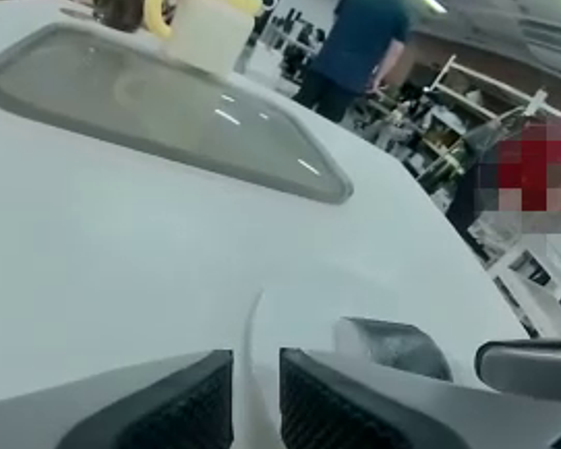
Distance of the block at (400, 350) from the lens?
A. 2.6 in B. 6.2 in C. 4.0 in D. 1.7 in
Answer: B. 6.2 in
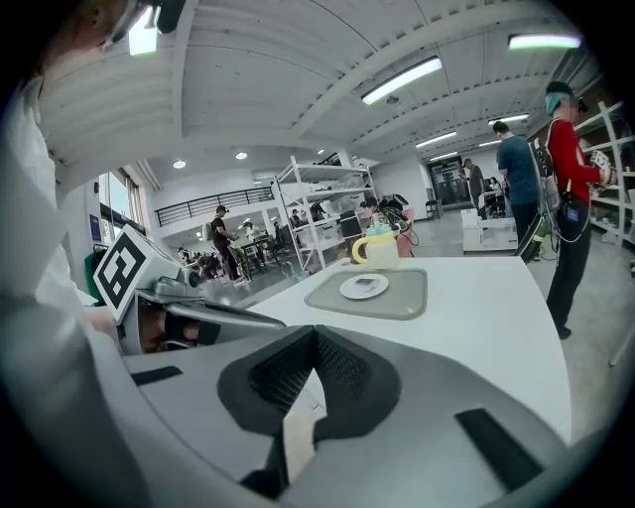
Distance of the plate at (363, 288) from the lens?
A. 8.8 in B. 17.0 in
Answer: B. 17.0 in
